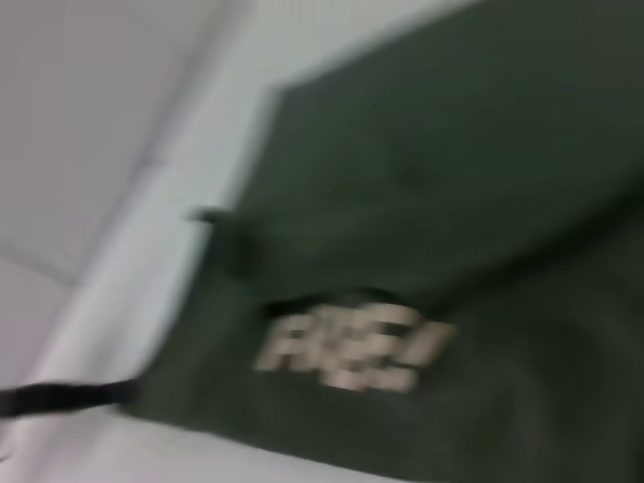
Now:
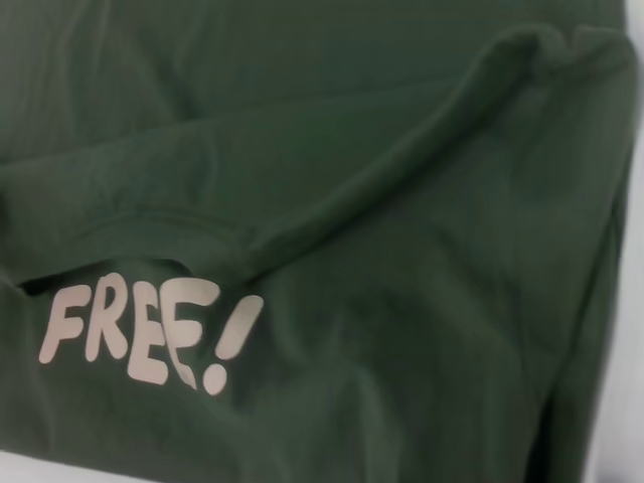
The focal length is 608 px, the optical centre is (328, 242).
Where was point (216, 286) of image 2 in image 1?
[416, 311]
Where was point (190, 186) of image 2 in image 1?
[398, 236]
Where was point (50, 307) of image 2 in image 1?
[280, 328]
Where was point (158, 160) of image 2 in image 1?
[374, 217]
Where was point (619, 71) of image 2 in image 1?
out of view
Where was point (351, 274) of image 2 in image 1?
[529, 303]
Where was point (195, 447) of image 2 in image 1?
[385, 440]
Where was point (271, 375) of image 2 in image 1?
[453, 384]
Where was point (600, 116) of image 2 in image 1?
out of view
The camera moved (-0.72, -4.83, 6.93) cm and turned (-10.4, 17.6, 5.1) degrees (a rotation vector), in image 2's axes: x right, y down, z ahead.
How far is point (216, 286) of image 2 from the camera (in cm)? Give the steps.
In image 1: (416, 311)
Lens distortion: small
Without the rotation = (416, 311) rotated by (10.4, -17.6, -5.1) degrees = (228, 200)
Parallax in y = 200 - 286 = -86 px
Pixels from centre = 200 - 242 = -42 px
Depth = (focal length · move down - pixels from centre · move ahead) / parallax = (608 · (-4.83) - (-42) · 6.93) / (-86) = (-2936.64 - (-291.06)) / (-86) = -2645.58 / (-86) = 30.8 cm
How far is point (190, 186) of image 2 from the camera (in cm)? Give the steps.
In image 1: (398, 236)
Lens distortion: small
Without the rotation = (398, 236) rotated by (10.4, -17.6, -5.1) degrees = (203, 125)
Parallax in y = 125 - 186 = -61 px
Pixels from centre = 125 - 242 = -117 px
Depth = (focal length · move down - pixels from centre · move ahead) / parallax = (608 · (-4.83) - (-117) · 6.93) / (-61) = (-2936.64 - (-810.81)) / (-61) = -2125.83 / (-61) = 34.8 cm
